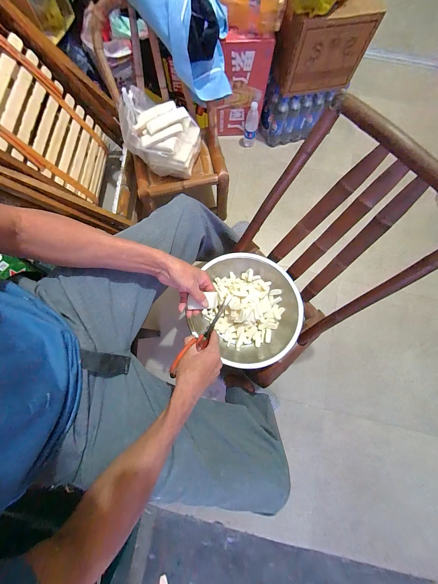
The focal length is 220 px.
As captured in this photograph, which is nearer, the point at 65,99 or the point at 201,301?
the point at 201,301

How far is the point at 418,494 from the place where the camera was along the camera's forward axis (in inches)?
35.11

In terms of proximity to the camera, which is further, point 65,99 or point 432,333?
point 432,333

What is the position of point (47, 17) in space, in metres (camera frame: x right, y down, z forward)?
(-0.617, -0.988, 0.786)

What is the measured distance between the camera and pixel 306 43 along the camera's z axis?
0.821m

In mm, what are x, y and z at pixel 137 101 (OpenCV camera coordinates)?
(-284, -666, 766)

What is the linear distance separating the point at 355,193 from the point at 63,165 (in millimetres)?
1051

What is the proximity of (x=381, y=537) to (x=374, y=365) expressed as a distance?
2.133 ft

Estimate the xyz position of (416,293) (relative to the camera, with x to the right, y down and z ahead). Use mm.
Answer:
(915, 7, 1010)

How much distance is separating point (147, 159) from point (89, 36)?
0.695 m

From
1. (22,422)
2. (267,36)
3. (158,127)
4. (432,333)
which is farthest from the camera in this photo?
(432,333)

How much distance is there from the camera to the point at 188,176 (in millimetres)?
847

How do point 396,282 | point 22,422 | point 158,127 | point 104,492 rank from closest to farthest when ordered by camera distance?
point 22,422
point 104,492
point 396,282
point 158,127

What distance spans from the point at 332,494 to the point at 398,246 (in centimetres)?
114.3

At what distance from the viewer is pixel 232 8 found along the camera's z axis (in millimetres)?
785

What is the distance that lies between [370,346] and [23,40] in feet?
5.519

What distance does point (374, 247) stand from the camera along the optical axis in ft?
3.450

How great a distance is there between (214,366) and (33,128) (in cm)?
100.9

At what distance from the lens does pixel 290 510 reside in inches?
34.20

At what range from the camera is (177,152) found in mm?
776

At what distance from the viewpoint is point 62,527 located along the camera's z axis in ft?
0.987

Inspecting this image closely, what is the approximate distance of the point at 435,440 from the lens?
3.068ft
